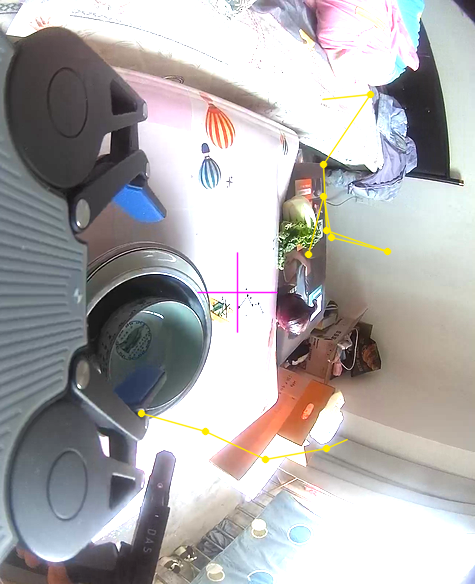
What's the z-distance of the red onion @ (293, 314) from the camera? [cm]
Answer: 61.7 cm
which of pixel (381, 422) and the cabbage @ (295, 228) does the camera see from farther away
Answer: pixel (381, 422)
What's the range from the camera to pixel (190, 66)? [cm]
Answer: 33.1 cm
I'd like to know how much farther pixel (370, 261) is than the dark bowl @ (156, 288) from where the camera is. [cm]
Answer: 136.7 cm
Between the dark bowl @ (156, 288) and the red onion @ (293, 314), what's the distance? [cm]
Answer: 42.9 cm
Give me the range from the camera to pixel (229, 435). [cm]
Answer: 53.4 cm
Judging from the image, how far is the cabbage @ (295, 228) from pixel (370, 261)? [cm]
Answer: 134.7 cm
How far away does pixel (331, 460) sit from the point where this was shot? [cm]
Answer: 128.7 cm
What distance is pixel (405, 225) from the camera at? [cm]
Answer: 140.3 cm
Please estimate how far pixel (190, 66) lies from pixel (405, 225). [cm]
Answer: 160.2 cm
